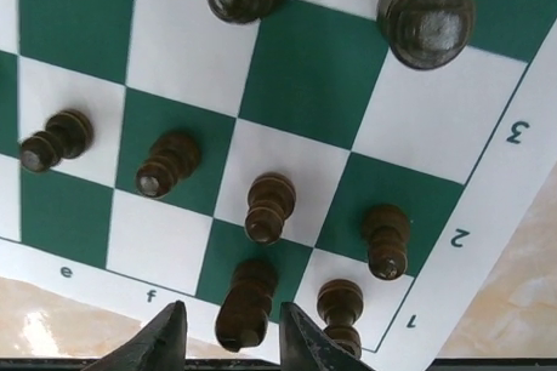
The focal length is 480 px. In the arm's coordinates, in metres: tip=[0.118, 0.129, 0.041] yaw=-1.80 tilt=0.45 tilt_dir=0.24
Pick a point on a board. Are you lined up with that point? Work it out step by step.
Board: at (300, 92)
Spot straight below the gripper: (235, 306)
Offset right in the image ≈ 0.014 m
Offset up in the image ≈ 0.063 m
Image right, in the arm's axes = (cos(yaw), sin(yaw)) = (cos(-1.80), sin(-1.80)) = (-0.227, -0.974)
Image up, in the arm's axes = (-sin(yaw), cos(yaw)) = (0.974, -0.227)
Move = offset right × image right + offset up × image up = 0.014 × (-0.227, -0.974) + 0.063 × (0.974, -0.227) = (0.058, -0.028) m
Goal = tip + move = (0.118, 0.129) + (0.058, -0.028) = (0.176, 0.101) m
Length of the move = √(0.058² + (-0.028)²) = 0.064 m
Lined up (within 0.02 m)? 0.064 ≥ 0.02, so no
